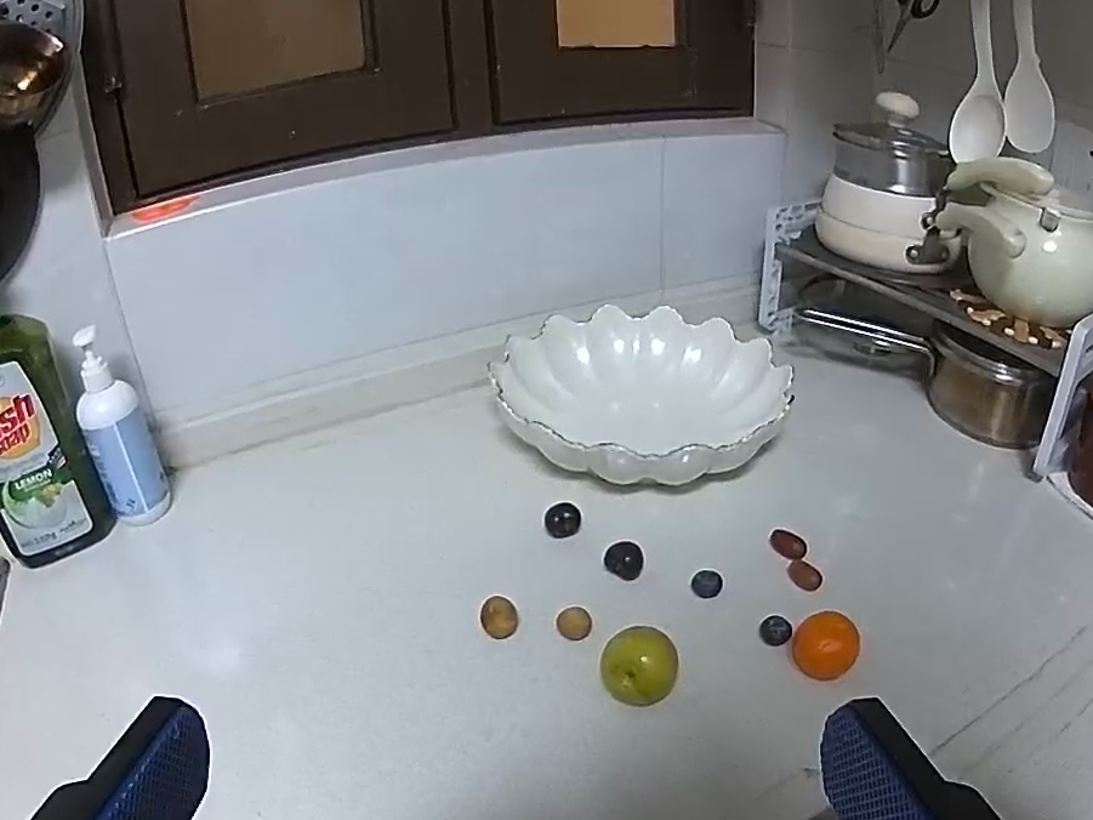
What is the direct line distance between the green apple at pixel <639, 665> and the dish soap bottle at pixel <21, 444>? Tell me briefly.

Somewhere around 52.0 cm.

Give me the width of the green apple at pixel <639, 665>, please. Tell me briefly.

Roughly 4.9 cm.

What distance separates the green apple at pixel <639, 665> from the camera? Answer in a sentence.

It's about 43.5 cm away.

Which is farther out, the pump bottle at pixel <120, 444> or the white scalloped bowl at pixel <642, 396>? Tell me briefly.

Farther: the white scalloped bowl

